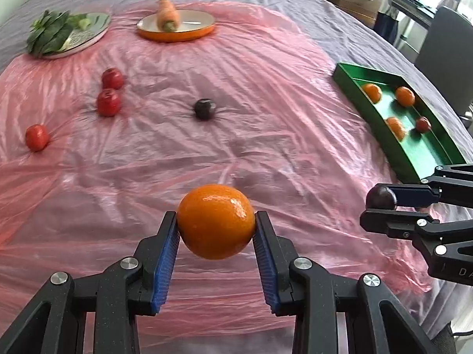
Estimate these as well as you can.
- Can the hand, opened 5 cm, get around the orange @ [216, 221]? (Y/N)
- Y
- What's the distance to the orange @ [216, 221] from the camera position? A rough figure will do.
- 10 cm
